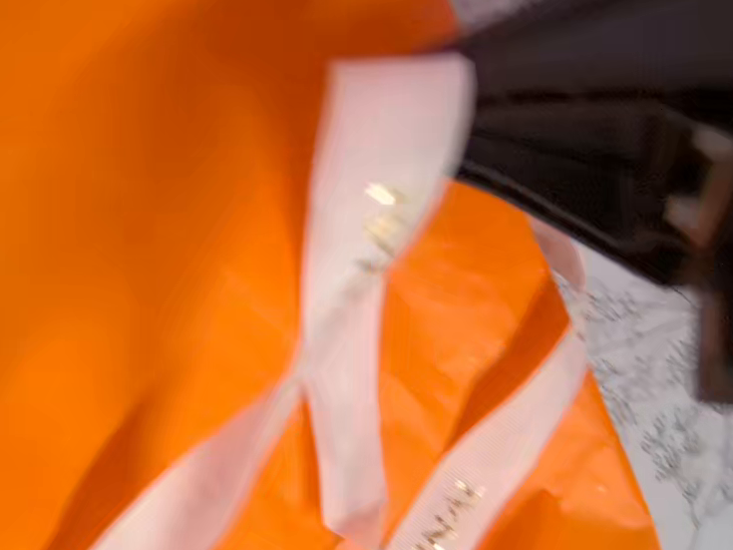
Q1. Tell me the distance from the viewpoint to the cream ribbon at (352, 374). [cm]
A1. 21.0 cm

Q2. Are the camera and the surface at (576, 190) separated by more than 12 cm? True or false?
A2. true

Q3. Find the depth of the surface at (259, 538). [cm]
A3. 19.5 cm

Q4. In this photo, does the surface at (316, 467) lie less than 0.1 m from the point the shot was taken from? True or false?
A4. false

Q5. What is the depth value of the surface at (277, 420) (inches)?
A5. 7.9 in

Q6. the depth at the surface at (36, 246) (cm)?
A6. 16.8 cm

